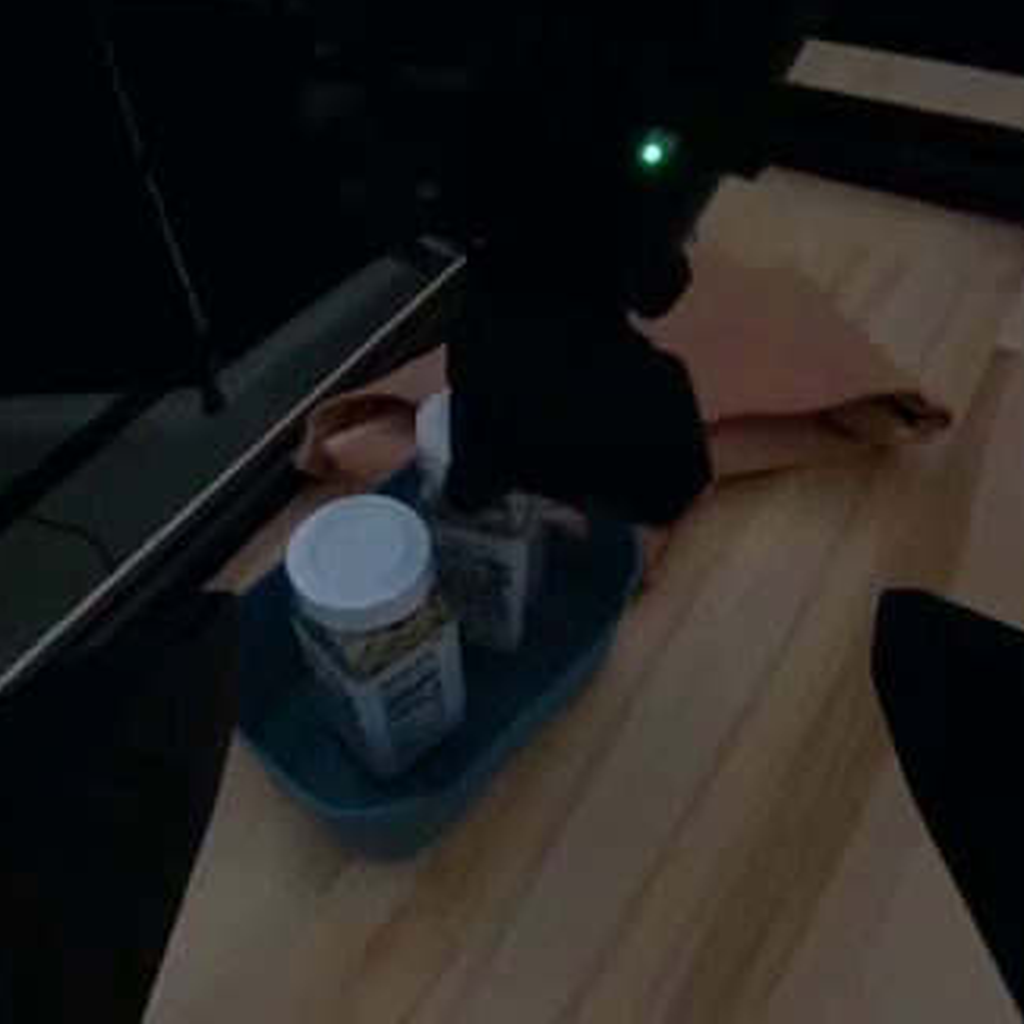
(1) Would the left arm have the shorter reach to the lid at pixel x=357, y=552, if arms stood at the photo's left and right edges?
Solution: yes
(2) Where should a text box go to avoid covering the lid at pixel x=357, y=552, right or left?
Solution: right
